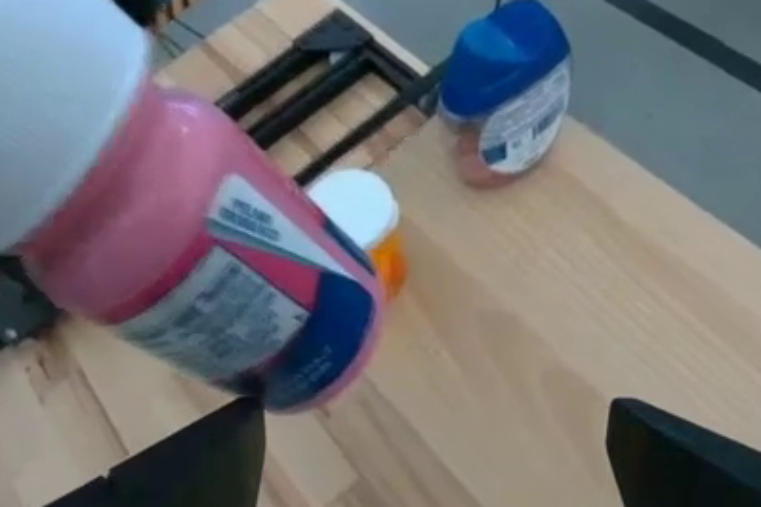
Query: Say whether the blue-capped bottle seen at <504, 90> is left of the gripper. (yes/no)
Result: no
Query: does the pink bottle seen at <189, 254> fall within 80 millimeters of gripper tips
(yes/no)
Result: yes
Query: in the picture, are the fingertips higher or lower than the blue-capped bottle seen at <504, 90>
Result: lower
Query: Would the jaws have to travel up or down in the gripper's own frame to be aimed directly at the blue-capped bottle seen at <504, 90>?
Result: up
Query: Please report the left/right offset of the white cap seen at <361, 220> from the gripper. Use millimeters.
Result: left by 22 millimeters
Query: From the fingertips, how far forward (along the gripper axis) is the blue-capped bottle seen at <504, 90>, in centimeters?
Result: 21.9 centimeters
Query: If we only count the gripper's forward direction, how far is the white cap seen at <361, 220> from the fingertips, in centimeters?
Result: 19.1 centimeters
